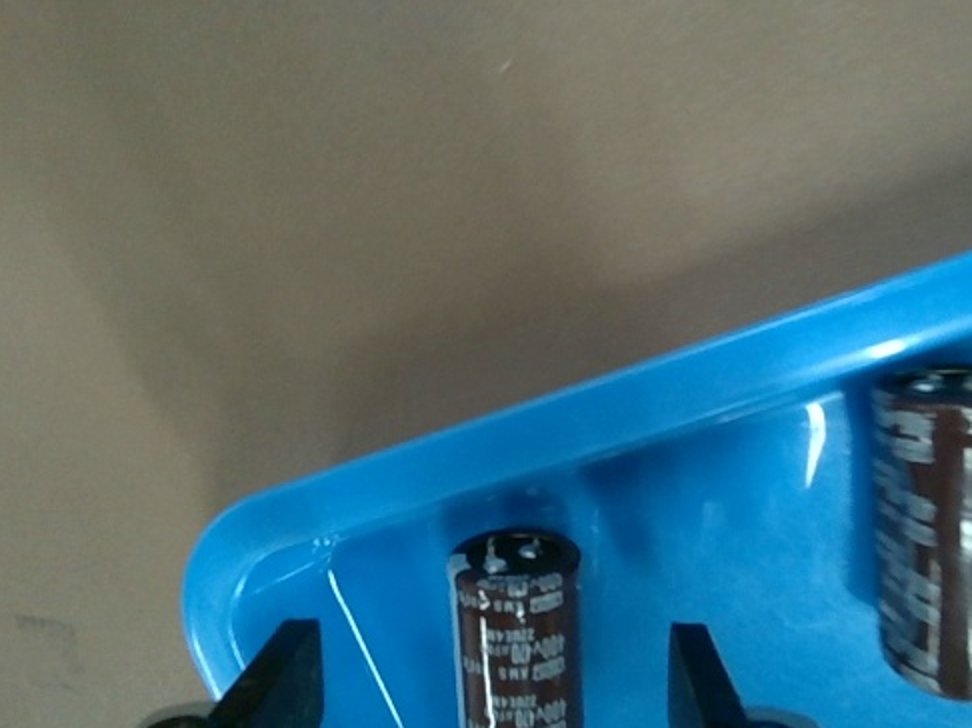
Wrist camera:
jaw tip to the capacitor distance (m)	0.01
